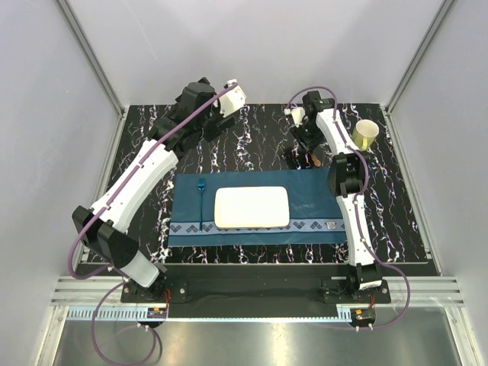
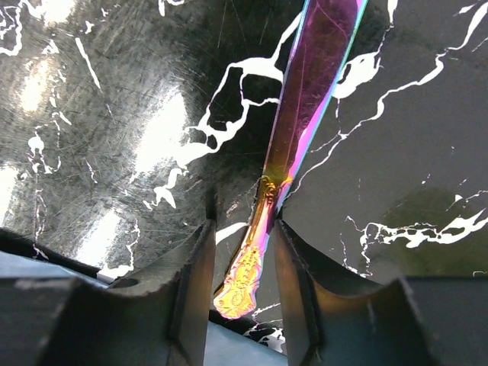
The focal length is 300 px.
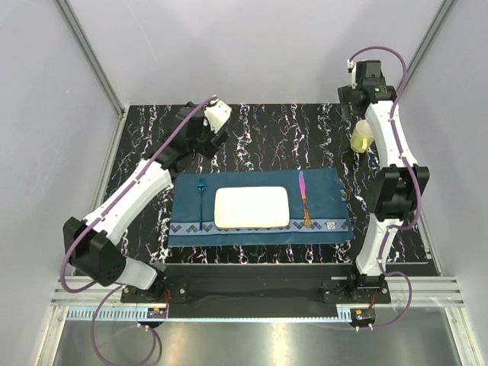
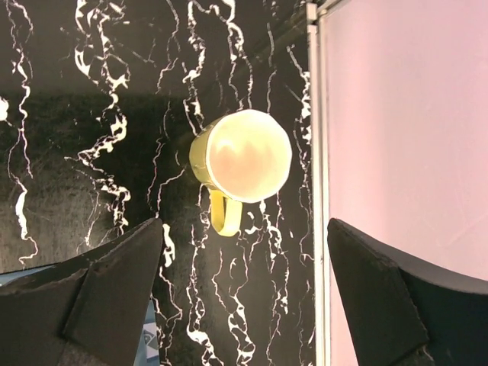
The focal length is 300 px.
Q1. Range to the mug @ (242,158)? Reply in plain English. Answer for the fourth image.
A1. Estimated at 34.1 centimetres.

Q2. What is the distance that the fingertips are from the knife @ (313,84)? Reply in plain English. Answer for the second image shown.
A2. 7.4 centimetres in a straight line.

